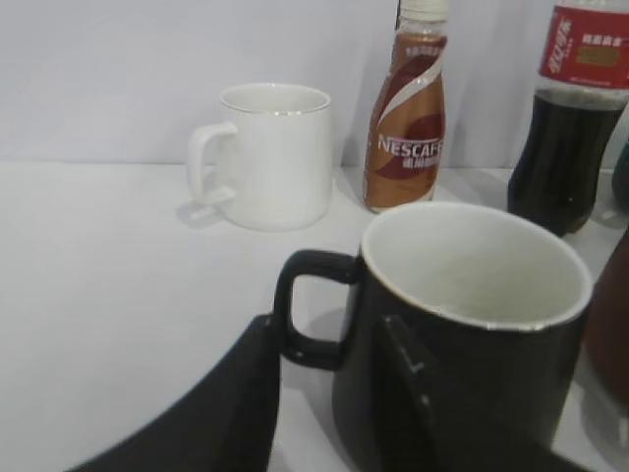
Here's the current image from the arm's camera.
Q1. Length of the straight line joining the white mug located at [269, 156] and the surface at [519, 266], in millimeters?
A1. 184 millimeters

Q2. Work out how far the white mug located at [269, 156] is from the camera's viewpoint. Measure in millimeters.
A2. 327 millimeters

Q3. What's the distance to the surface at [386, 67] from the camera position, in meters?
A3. 0.429 meters

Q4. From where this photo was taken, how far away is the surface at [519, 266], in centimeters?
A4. 19.5 centimeters

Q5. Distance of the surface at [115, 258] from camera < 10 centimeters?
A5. No

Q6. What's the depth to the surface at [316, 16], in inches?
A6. 15.9 inches

